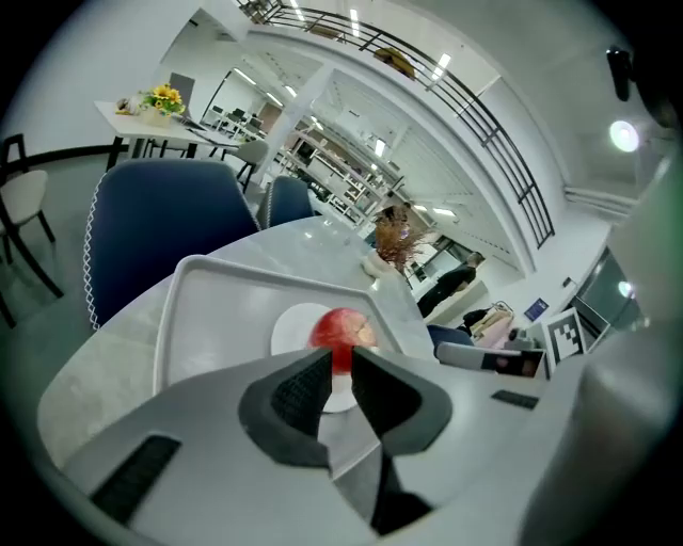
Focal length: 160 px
Tell me which of the apple located at (344, 327) and pixel (313, 166) sits nearer to the lens.
A. the apple located at (344, 327)
B. pixel (313, 166)
A. the apple located at (344, 327)
Tell me which of pixel (464, 272) and pixel (300, 283) sits nearer to the lens.
A. pixel (464, 272)
B. pixel (300, 283)
B. pixel (300, 283)
Tell me which of pixel (266, 141) and pixel (272, 198) sits nearer to the lens.
A. pixel (266, 141)
B. pixel (272, 198)
B. pixel (272, 198)
How far is pixel (305, 167) from where the picture was taken?
A. 2.2 m
B. 1.4 m
A. 2.2 m
Let me know the depth of pixel (477, 198).
A. 4.8 m
B. 1.0 m
C. 0.5 m
D. 2.2 m
D. 2.2 m
